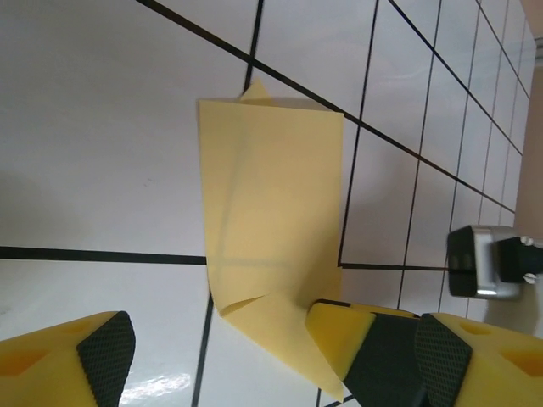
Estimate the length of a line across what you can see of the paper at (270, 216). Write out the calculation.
Physical span: about 14.0 cm
Edge pixels: (270, 98), (270, 351)
Span in pixels = 351 - 98 = 253 px
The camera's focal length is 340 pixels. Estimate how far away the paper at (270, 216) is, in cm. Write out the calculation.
Depth = focal length * physical span / span in pixels = 340 * 14.0 / 253 = 18.8 cm
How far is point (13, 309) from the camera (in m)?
0.109
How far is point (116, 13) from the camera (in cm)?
12.3
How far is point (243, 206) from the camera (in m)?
0.170
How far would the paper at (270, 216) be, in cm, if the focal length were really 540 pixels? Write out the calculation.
Depth = focal length * physical span / span in pixels = 540 * 14.0 / 253 = 29.9 cm
